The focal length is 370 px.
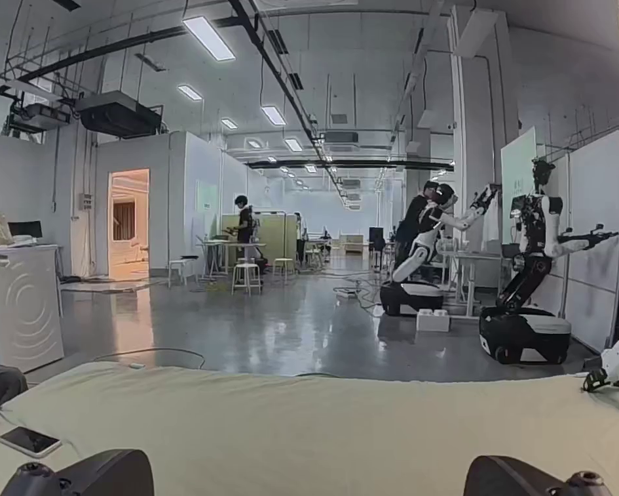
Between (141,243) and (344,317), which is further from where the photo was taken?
(141,243)

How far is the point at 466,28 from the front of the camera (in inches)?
147.58

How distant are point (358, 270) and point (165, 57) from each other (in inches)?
218.02

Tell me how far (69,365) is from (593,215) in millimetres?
4205

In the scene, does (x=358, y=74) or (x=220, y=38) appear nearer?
(x=220, y=38)

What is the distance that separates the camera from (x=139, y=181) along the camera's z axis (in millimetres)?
7058

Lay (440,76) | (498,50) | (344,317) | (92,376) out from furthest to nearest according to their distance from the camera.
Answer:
(440,76)
(498,50)
(344,317)
(92,376)

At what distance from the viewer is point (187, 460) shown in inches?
22.09

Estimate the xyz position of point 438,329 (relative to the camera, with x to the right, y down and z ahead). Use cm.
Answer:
(123.4, 75.2, 334.0)

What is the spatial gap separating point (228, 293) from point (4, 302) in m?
3.709

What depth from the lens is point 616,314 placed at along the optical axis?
2111mm

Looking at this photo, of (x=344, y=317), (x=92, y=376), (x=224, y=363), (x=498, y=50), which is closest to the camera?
(x=92, y=376)

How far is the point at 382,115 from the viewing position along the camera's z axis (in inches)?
305.16

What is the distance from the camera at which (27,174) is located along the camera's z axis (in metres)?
5.863

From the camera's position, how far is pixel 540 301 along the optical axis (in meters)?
3.545

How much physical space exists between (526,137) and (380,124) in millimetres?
4741

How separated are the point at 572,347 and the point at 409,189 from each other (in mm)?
4701

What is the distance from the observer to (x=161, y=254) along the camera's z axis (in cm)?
677.7

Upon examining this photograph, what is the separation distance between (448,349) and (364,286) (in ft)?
9.430

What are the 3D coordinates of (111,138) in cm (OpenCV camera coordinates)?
(-416.3, -240.9, 700.3)

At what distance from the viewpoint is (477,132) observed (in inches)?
219.28

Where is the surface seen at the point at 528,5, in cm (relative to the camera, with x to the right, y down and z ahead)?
(345.3, -404.1, 454.9)

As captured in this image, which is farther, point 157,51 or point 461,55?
point 157,51
